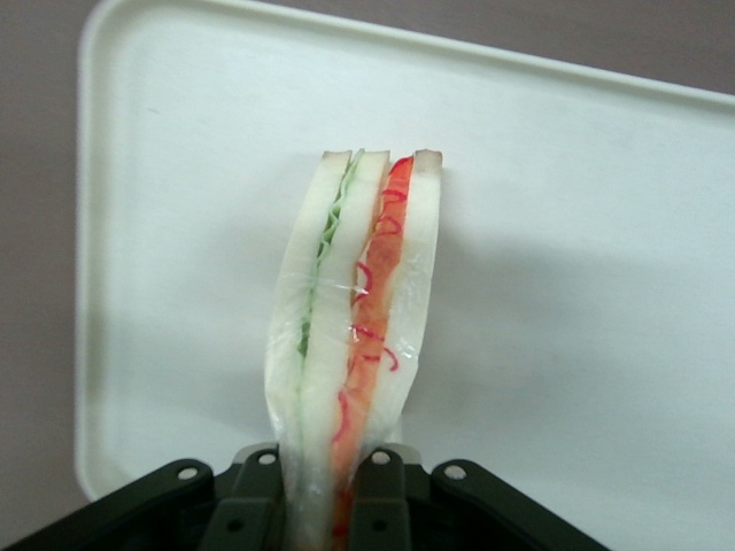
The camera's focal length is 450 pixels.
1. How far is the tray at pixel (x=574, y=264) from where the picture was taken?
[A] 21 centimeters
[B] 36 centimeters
A
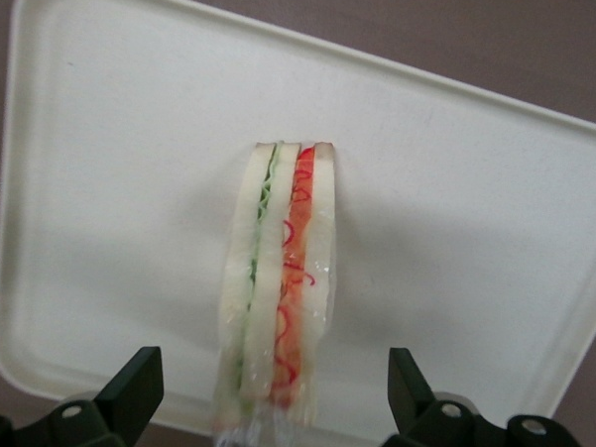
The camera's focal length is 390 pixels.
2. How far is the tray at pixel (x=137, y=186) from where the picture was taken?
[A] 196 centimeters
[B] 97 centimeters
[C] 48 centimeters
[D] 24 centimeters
D
